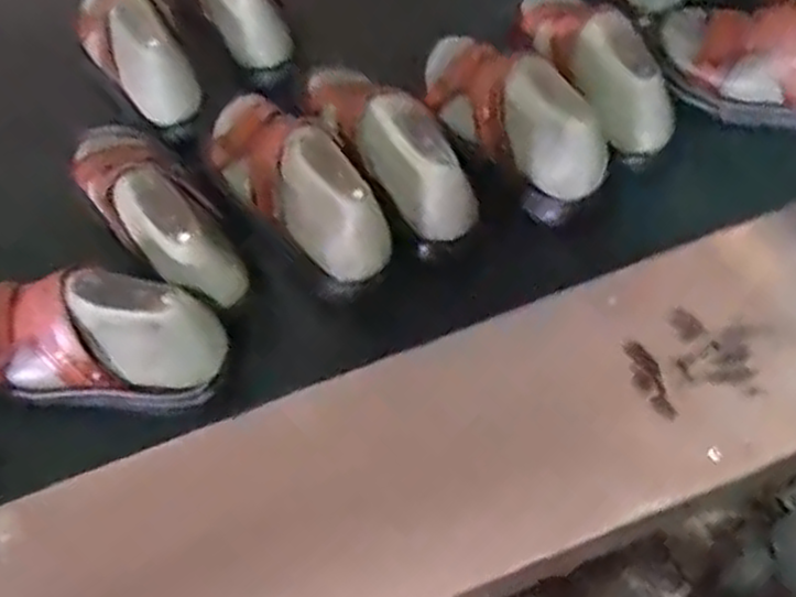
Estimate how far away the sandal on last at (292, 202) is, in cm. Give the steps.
Edges: (224, 108), (384, 270)
Actual span ≈ 21.2 cm
Span in pixels = sqrt((384 - 224)^2 + (270 - 108)^2) = 228 px
Focal length ≈ 850 px
Depth = focal length * actual span / span in pixels = 850 * 21.2 / 228 = 79.0 cm
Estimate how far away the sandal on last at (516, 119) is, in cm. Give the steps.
Edges: (441, 38), (593, 196)
Actual span ≈ 21.4 cm
Span in pixels = sqrt((593 - 441)^2 + (196 - 38)^2) = 219 px
Depth = focal length * actual span / span in pixels = 850 * 21.4 / 219 = 83.1 cm
